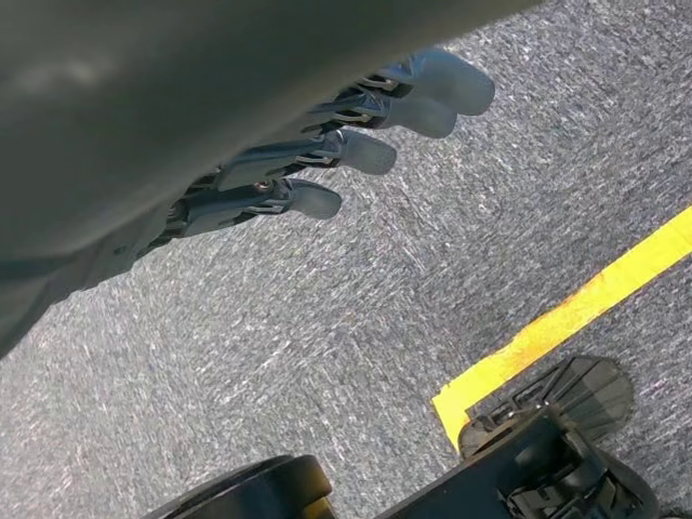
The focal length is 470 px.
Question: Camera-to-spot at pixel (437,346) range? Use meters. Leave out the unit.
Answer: 0.544

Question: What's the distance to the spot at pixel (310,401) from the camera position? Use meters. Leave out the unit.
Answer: 0.608

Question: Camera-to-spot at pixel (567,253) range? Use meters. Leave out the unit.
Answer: 0.491

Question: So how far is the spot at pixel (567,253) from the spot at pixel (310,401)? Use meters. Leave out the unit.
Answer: 0.363

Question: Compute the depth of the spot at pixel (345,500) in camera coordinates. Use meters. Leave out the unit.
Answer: 0.570

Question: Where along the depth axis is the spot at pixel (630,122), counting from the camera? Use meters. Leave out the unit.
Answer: 0.478

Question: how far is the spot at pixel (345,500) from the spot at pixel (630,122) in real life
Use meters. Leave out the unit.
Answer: 0.547

